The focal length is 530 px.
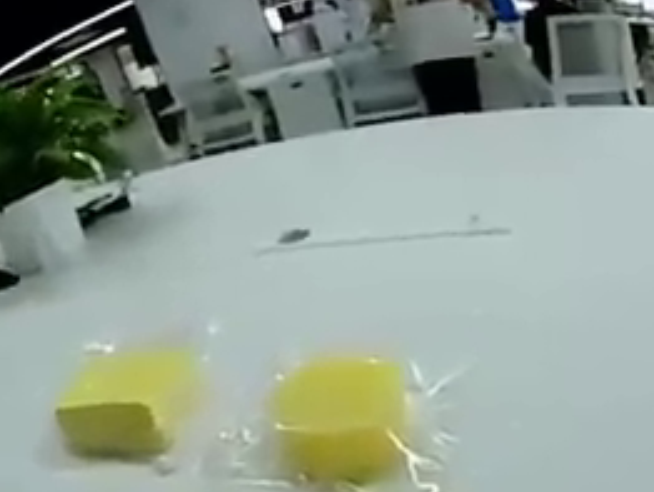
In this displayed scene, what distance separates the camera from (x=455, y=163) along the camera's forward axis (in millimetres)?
778

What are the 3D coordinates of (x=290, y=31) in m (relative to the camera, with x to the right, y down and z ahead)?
(-0.236, -2.388, 5.567)

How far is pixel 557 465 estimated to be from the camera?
0.256 metres

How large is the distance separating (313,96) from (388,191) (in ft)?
8.654

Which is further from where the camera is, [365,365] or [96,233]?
[96,233]

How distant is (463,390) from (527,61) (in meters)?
2.900

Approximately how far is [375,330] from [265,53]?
5.420m

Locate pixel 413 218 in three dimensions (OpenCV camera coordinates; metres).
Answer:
(0.101, -0.034, 0.613)

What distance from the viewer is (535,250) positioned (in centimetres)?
48.4

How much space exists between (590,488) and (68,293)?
65.3 centimetres

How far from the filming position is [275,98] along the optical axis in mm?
3247

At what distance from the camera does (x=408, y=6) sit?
8.520ft

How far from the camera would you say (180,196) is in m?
0.986

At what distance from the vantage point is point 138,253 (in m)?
0.730

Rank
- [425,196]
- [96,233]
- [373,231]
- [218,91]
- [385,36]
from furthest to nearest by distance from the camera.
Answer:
[218,91], [385,36], [96,233], [425,196], [373,231]

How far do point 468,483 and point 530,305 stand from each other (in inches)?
7.31

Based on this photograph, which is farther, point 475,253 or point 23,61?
point 23,61

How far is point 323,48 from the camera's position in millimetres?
5456

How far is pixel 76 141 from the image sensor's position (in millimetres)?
786

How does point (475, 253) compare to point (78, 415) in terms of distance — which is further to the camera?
point (475, 253)

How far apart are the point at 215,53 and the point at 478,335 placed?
5491 mm

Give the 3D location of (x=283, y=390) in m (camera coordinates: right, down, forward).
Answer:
(-0.025, 0.086, 0.307)

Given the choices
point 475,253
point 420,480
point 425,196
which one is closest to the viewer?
point 420,480
